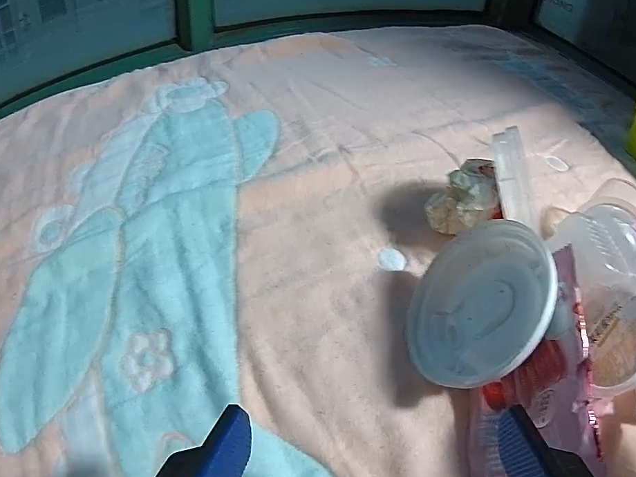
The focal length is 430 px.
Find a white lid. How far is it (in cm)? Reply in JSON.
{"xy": [485, 298], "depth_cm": 21.6}
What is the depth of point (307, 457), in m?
0.197
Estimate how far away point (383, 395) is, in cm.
22.2
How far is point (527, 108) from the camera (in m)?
0.457
